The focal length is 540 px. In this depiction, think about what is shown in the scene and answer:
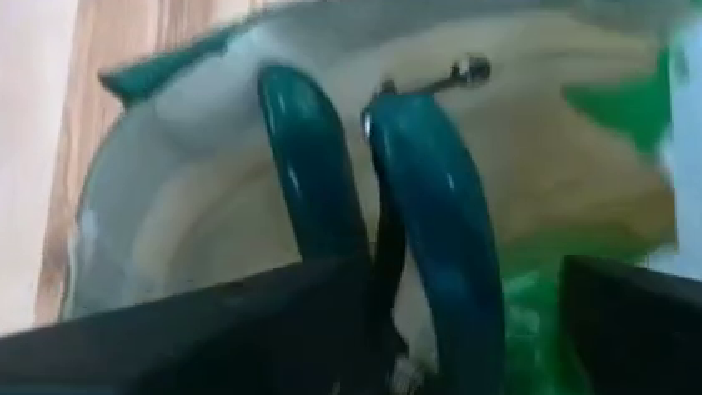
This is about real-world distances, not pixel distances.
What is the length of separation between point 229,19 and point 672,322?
0.880 ft

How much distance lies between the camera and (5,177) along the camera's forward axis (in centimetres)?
26.8

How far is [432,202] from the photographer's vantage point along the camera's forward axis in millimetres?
85

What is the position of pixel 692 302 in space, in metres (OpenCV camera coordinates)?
(0.042, 0.013, 0.063)

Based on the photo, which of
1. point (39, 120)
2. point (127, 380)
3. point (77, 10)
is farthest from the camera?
point (77, 10)

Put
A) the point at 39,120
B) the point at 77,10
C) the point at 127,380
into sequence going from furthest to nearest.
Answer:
1. the point at 77,10
2. the point at 39,120
3. the point at 127,380

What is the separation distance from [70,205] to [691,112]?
25.2 centimetres

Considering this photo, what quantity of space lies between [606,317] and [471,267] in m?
0.02

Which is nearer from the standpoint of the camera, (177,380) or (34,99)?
(177,380)

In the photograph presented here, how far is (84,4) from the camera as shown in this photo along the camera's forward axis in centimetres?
30.4

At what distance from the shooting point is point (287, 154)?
99 millimetres

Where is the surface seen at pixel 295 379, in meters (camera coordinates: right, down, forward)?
(-0.007, 0.023, 0.070)

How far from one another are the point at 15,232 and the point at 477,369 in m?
0.24

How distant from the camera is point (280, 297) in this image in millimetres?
68

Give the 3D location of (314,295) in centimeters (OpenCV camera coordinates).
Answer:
(-0.5, 1.3, 7.6)

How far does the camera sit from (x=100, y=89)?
281 millimetres

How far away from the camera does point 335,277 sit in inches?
3.28

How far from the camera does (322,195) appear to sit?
10.0 cm

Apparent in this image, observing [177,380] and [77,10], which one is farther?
[77,10]

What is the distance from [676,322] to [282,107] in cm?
7.1

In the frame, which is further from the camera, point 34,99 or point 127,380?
point 34,99

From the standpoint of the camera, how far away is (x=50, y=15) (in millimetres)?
304
